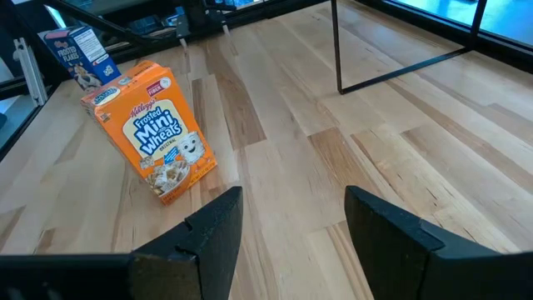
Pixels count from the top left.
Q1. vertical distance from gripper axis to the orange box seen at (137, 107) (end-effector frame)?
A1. 1.0 cm up.

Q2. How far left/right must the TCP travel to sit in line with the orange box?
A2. 12.6 cm left.

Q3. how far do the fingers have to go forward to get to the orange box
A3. 13.2 cm.

